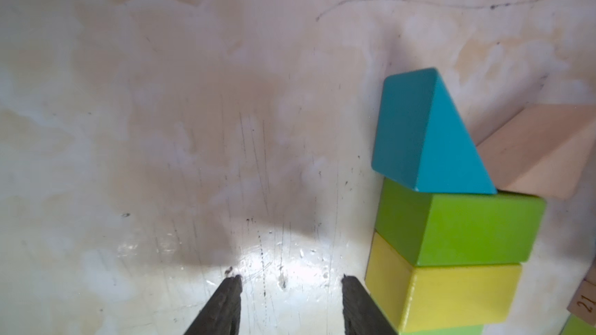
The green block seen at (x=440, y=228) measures 2.9 centimeters across.
